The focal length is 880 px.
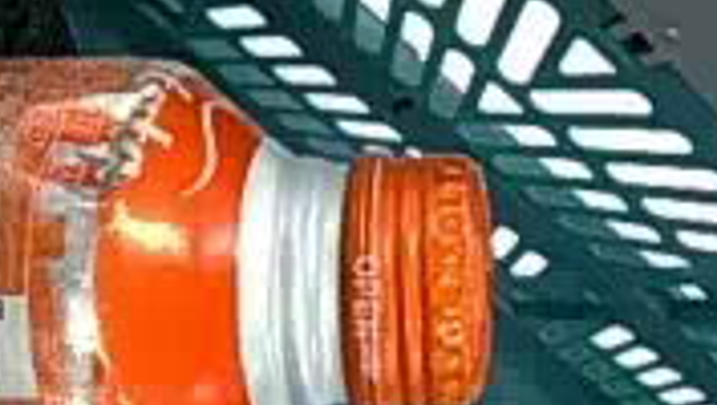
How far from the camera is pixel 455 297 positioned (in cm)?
12.3

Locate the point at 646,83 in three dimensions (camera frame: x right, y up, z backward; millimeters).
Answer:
(59, 24, -180)

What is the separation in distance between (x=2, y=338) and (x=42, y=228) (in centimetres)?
1.5

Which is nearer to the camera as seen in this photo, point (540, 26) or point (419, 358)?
point (419, 358)

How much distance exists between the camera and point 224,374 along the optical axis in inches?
4.87

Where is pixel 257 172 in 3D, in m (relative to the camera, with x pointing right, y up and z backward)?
(-0.015, 0.004, -0.131)

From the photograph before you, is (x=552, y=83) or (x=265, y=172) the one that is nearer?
(x=265, y=172)

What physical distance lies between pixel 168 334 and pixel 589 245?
0.172 m

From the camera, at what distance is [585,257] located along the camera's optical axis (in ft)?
0.888

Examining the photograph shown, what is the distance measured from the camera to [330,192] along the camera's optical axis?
0.131m

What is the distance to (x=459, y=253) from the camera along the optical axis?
12.5 cm

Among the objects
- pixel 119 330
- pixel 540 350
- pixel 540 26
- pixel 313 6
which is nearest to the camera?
pixel 119 330

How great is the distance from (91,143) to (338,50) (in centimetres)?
14.1

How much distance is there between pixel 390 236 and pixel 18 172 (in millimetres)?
51

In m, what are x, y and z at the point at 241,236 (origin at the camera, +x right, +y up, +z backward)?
(-0.016, -0.005, -0.124)

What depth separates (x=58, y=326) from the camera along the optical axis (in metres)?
0.113

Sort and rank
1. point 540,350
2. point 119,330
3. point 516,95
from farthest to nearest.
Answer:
1. point 540,350
2. point 516,95
3. point 119,330

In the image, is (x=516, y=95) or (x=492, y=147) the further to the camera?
(x=492, y=147)

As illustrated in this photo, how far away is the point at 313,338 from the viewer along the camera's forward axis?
12.5 centimetres

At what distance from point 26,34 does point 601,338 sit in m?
0.231

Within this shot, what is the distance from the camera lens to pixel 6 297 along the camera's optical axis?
0.376 ft

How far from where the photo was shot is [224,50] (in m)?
0.312

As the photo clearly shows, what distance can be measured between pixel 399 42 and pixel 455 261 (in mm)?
114
